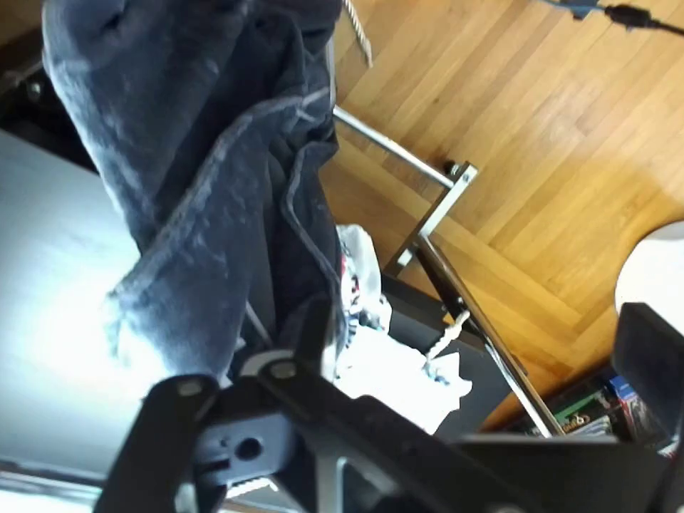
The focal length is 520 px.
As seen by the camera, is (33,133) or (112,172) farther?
(33,133)

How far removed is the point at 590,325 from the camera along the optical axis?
4.775 feet

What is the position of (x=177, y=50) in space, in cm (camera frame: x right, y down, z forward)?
(-14.4, -18.2, 47.1)

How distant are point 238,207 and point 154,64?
12.5 cm

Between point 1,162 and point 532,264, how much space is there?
3.684ft

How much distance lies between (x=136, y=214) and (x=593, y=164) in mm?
1143

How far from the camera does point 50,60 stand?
0.939 ft

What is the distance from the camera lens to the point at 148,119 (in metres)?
0.35

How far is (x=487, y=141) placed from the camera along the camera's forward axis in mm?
1109

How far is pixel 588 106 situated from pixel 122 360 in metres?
1.11

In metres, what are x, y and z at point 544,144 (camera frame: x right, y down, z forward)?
(0.452, -0.249, 1.140)

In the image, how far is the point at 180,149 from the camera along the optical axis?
15.70 inches

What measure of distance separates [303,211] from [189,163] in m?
0.26

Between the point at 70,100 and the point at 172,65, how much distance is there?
16.7cm

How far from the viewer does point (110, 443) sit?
30.06 inches

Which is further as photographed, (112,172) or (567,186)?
(567,186)

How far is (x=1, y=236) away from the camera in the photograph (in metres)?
0.59

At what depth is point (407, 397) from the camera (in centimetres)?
76.7

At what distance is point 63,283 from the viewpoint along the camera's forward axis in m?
0.63

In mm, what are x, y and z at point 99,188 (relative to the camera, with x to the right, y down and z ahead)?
(-260, -73, 580)

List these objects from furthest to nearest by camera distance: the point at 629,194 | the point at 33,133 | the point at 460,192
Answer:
the point at 629,194 > the point at 460,192 > the point at 33,133

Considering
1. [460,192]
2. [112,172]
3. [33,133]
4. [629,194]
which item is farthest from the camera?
[629,194]

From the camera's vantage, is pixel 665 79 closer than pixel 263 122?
No
